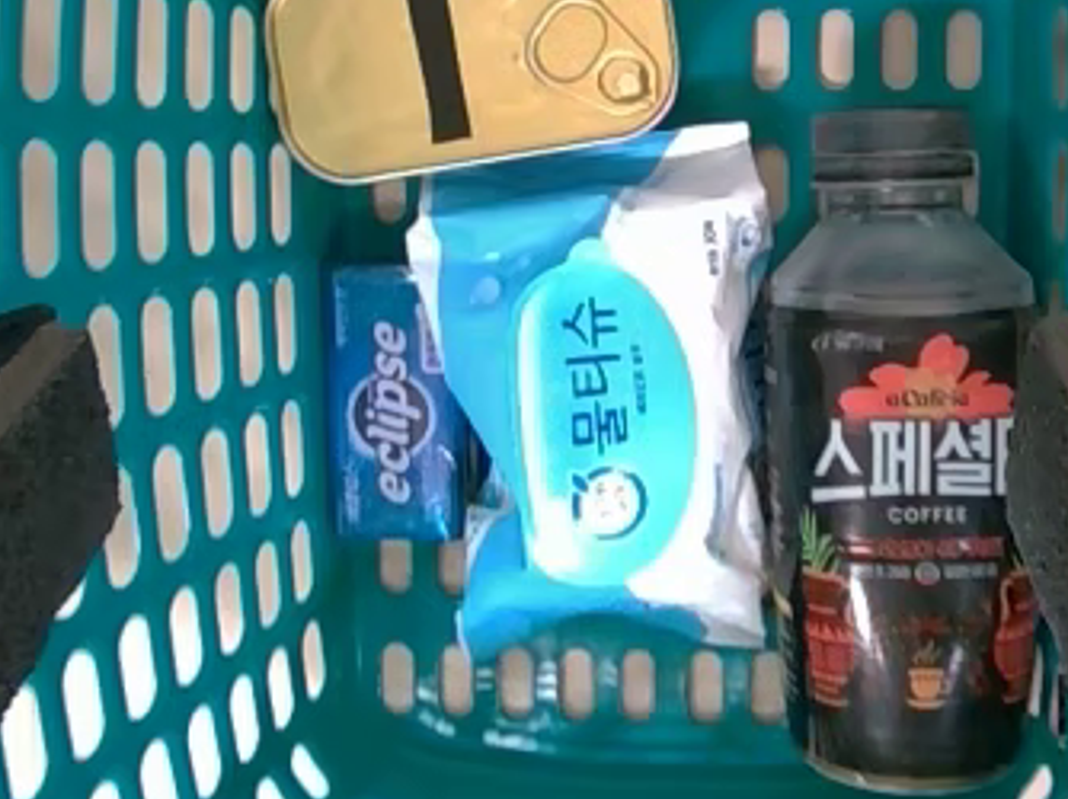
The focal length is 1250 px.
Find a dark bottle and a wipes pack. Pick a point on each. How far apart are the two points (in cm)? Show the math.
Dark bottle: at (900, 596), depth ≈ 29.1 cm
Wipes pack: at (589, 282), depth ≈ 31.0 cm
Gap across the image ≈ 10.3 cm
Depth gap = 31.0 − 29.1 = 1.9 cm
Distance = √(gap across the image² + depth gap²) = √(10.3² + 1.9²) = 10.5 cm
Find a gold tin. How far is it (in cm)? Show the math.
Location: (503, 43)
Edges: (273, 80), (671, 15)
Size in the image = √((671 − 273)² + (80 − 15)²) = 403 px
Physical size ≈ 10.1 cm
Depth = focal length × physical size ÷ size in the image = 1250 × 10.1 ÷ 403 = 31.3 cm
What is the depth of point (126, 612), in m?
0.27
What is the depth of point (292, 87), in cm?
31.2
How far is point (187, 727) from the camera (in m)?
0.29
